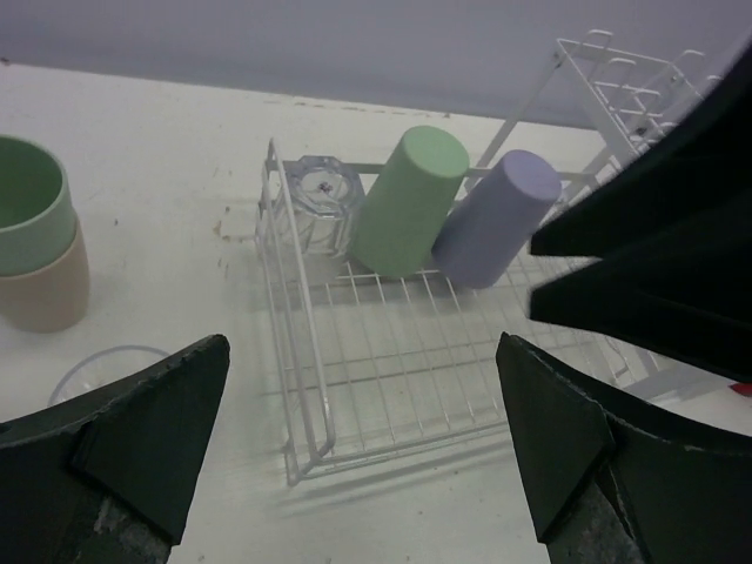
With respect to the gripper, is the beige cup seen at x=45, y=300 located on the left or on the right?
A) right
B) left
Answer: B
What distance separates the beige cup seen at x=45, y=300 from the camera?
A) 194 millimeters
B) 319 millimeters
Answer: B
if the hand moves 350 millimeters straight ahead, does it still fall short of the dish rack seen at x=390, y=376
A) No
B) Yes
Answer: A
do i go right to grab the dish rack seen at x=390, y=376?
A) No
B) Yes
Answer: B
